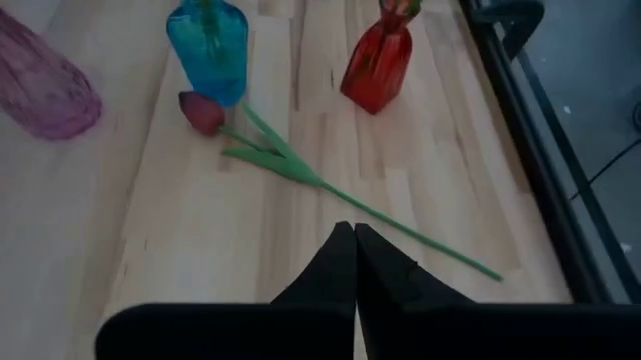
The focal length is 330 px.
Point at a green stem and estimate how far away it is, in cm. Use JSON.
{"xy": [399, 226], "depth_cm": 29.4}
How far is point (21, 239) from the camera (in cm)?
25.1
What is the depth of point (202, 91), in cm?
30.2
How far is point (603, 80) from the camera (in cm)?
175.8
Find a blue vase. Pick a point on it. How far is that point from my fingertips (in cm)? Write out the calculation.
Where the fingertips would meet: pixel (355, 236), depth ≈ 10.9 cm
Blue vase: pixel (207, 25), depth ≈ 26.4 cm
Ahead = object depth − fingertip depth = 26.4 − 10.9 = 15.5 cm
Right of the fingertips ≈ -10.5 cm
Down from the fingertips ≈ -14.6 cm
Distance = √(ahead² + right² + down²) = √(15.5² + (-10.5)² + (-14.6)²) = 23.7 cm
